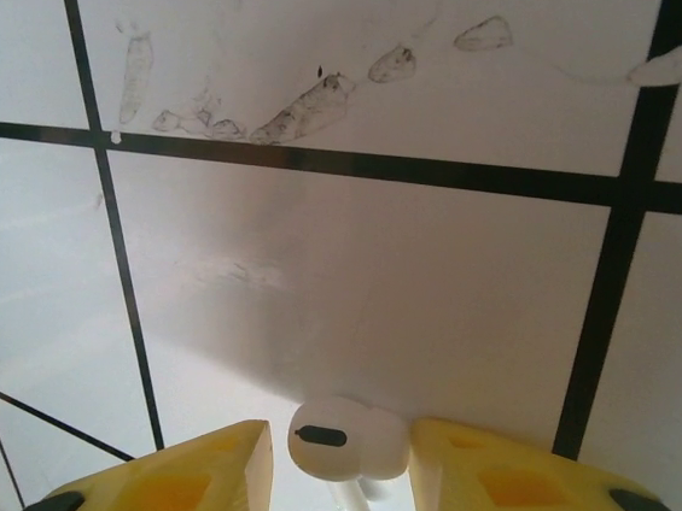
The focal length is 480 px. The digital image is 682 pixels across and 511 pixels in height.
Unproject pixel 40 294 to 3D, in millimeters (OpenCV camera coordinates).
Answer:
(-87, 11, 134)

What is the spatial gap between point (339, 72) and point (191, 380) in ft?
0.268

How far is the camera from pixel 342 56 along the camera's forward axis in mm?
71

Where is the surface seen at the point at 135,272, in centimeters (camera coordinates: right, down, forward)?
(-4.8, 0.4, 11.1)

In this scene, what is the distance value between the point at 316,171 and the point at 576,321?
46mm

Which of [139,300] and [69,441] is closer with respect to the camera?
[139,300]

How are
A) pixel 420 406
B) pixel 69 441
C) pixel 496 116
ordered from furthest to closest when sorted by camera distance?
pixel 69 441 → pixel 420 406 → pixel 496 116

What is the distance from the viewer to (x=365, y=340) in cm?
8.8

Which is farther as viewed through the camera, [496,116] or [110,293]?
[110,293]

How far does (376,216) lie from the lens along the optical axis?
0.256 feet

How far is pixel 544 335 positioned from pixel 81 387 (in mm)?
134

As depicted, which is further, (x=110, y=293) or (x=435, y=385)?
(x=110, y=293)

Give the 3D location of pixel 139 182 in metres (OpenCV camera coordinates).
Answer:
(-0.043, -0.015, 0.100)

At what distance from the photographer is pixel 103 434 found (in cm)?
14.8

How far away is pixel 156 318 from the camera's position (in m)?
0.114

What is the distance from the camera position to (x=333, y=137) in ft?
0.251

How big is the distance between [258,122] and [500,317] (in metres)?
0.051

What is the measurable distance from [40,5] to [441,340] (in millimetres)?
102

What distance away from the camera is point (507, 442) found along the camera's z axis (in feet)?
0.245

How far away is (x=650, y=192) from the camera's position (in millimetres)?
60

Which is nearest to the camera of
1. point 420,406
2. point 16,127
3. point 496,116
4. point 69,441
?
point 496,116

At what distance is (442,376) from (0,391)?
17.3 cm

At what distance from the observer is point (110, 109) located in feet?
0.315
